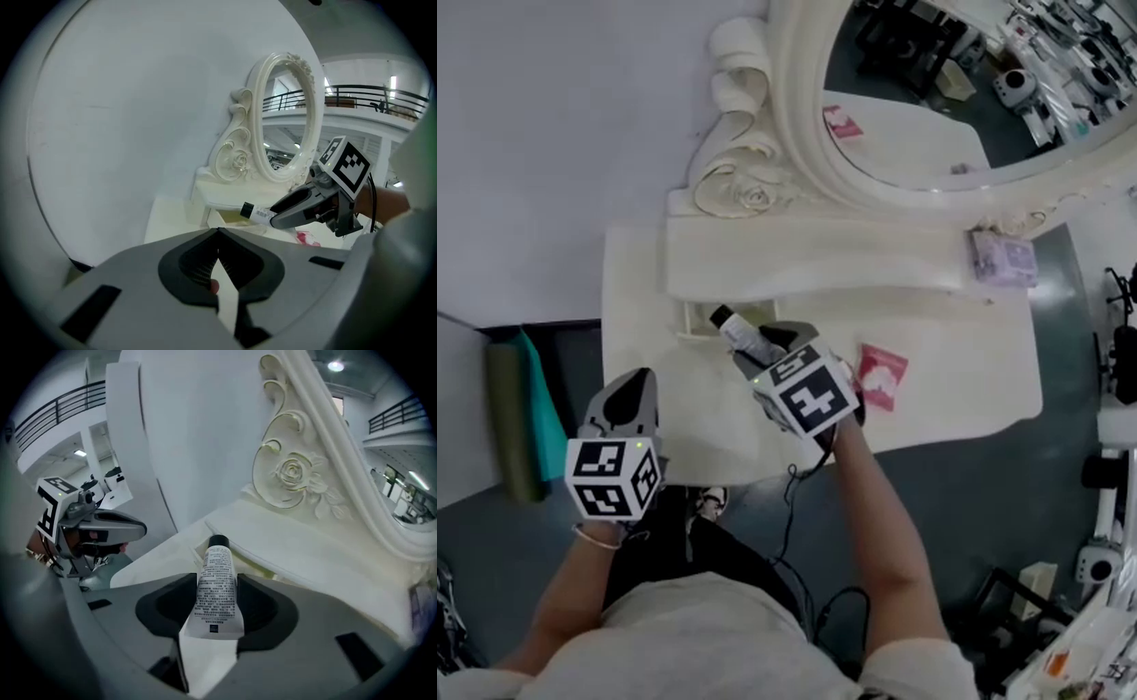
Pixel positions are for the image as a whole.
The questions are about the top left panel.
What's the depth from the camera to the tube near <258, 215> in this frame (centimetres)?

18 cm

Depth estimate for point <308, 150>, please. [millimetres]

506 mm

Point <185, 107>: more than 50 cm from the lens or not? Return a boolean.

false

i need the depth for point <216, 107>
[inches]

12 in

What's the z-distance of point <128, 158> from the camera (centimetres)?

25 cm

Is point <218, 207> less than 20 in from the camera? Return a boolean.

true

